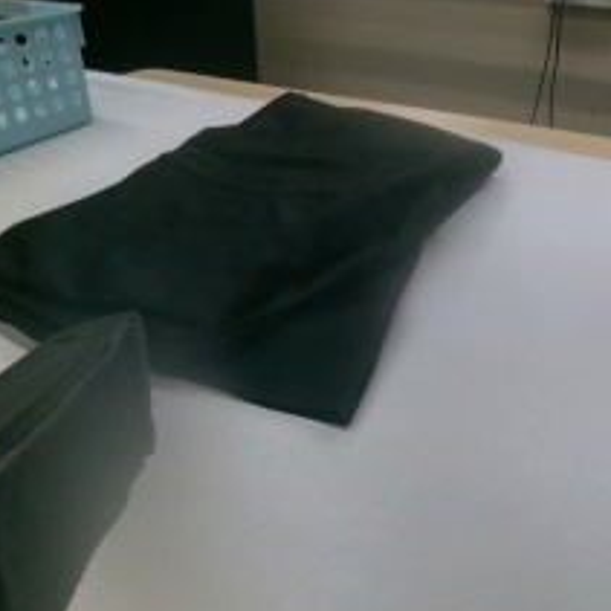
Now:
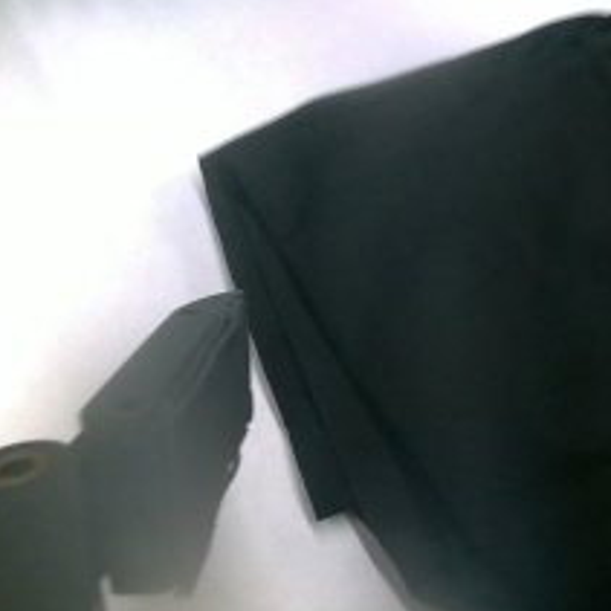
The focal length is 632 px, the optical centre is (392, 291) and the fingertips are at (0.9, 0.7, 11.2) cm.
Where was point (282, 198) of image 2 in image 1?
[7, 261]
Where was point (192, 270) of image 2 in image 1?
out of view
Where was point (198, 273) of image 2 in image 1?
out of view
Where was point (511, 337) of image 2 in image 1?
[163, 260]
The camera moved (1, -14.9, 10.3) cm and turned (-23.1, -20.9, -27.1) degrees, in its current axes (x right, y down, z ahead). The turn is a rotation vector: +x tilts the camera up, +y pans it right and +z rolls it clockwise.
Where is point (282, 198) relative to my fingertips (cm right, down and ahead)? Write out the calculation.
Same point in image 1: (7, 261)
Lens distortion: small
Without the rotation = (7, 261) rotated by (23.1, 20.9, 27.1) degrees = (352, -115)
Shift in y = -115 − 198 = -313 px
Pixels from centre = -115 − 291 = -406 px
Depth = (focal length × move down − pixels from centre × move ahead) ÷ shift = (632 × (-14.9) − (-406) × 10.3) ÷ (-313) = (-9416.8 − (-4181.8)) ÷ (-313) = -5235 ÷ (-313) = 16.7 cm
Right of the camera = (x − centre x) × depth ÷ focal length = (282 − 392) × 16.7 ÷ 632 = -2.9 cm
Down from the camera = (y − centre y) × depth ÷ focal length = (198 − 291) × 16.7 ÷ 632 = -2.5 cm
Offset = (right, down, depth) − fingertips = (-2.9, -2.5, 16.7) − (0.9, 0.7, 11.2) = (-3.8, -3.2, 5.5) cm
Would closing now pinch that exact spot? no
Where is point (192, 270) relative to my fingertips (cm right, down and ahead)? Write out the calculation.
Same point in image 1: out of view, so can't triangulate
Depth by eye ≈ 17.4 cm
Right of the camera = (x − centre x) × depth ÷ focal length = (192 − 392) × 17.4 ÷ 632 = -5.5 cm
Down from the camera = (y − centre y) × depth ÷ focal length = (270 − 291) × 17.4 ÷ 632 = -0.6 cm
Offset = (right, down, depth) − fingertips = (-5.5, -0.6, 17.4) − (0.9, 0.7, 11.2) = (-6.4, -1.3, 6.2) cm
Would closing now pinch that exact spot? no
